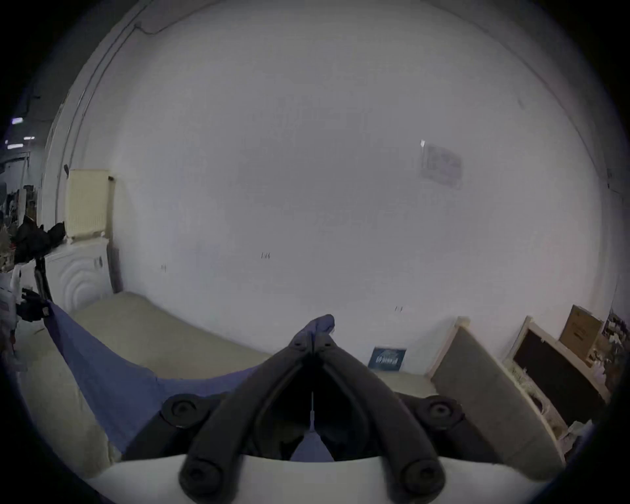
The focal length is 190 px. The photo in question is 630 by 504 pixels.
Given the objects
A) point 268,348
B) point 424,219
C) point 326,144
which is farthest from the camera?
point 268,348

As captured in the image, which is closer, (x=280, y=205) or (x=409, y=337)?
(x=280, y=205)

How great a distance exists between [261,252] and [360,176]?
1.649ft

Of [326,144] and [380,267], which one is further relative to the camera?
[380,267]

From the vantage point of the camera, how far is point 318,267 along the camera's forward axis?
0.767 meters

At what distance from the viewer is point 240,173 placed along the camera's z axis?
65.1 cm

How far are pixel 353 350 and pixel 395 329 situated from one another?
0.235 metres

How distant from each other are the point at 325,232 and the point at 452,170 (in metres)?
0.712

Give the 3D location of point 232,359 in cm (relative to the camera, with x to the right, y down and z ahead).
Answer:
(-37.2, 48.3, 69.8)

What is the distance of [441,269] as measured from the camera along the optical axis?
31.62 inches

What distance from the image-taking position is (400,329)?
843 millimetres

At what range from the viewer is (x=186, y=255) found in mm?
697

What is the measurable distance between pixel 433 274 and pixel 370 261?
14.46 inches

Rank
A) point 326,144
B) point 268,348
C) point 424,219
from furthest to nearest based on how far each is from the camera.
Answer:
point 268,348
point 424,219
point 326,144

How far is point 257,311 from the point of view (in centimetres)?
78.3

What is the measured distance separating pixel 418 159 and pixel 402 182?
155 millimetres

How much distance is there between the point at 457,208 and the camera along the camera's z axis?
75.0 cm

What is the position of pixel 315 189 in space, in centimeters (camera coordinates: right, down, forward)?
(0.3, -24.5, 69.6)

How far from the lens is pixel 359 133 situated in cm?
65.3

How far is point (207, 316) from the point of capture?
76.5 cm

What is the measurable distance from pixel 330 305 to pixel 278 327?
0.263m

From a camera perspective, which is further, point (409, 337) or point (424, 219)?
point (409, 337)

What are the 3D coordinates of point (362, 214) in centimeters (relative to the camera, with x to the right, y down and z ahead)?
(19.0, -15.3, 73.0)
